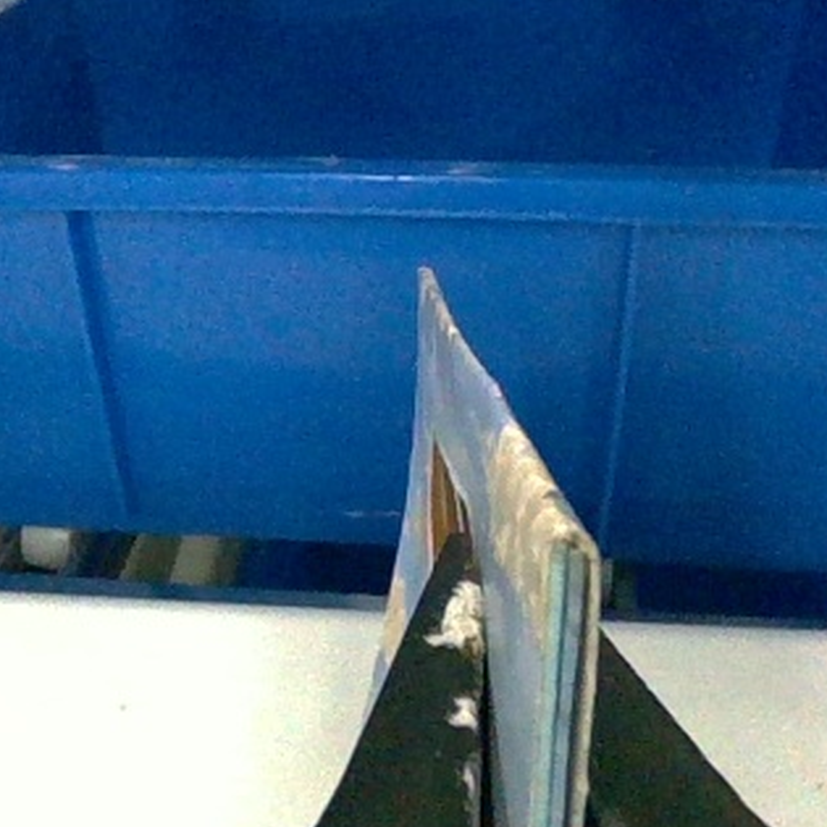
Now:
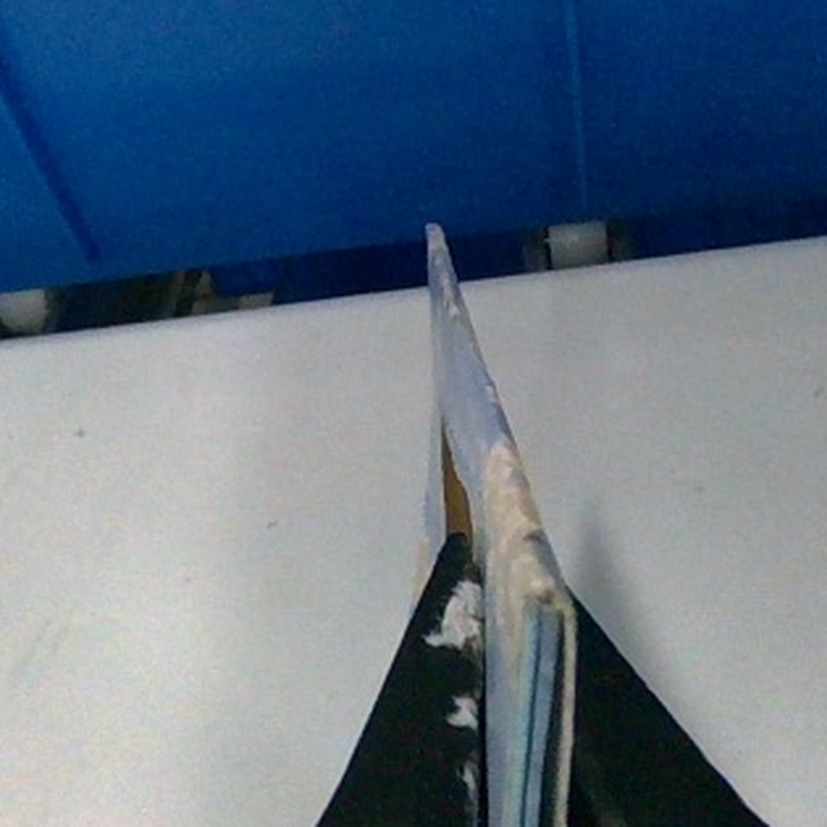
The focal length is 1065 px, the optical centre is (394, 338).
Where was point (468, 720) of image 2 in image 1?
on the gripper
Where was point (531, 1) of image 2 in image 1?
[585, 371]
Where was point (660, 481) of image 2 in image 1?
out of view
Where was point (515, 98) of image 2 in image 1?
[554, 446]
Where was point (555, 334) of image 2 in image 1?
hidden
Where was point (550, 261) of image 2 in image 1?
hidden
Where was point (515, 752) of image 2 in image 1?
on the gripper
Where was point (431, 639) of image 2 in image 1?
on the gripper
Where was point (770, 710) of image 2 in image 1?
out of view
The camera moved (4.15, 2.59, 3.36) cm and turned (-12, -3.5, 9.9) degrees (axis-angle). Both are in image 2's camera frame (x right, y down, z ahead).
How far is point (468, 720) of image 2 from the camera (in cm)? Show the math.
Same point in image 1: it moves with the camera, so can't triangulate
Estimated depth ~ 7.3 cm
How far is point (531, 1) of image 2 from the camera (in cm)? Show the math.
Same point in image 1: (585, 371)
Lens distortion: small
With the camera's turn undone = (585, 371) rotated by (12, 3.5, -9.9) degrees = (640, 105)
Shift in x = 640 - 531 = 109 px
Pixels from centre = 640 - 394 = 246 px
Depth = (focal length * move right - pixels from centre * move ahead) / shift = (1065 * 4.15 - 246 * 3.36) / 109 = (4419.75 - 826.56) / 109 = 3593.19 / 109 = 33.0 cm
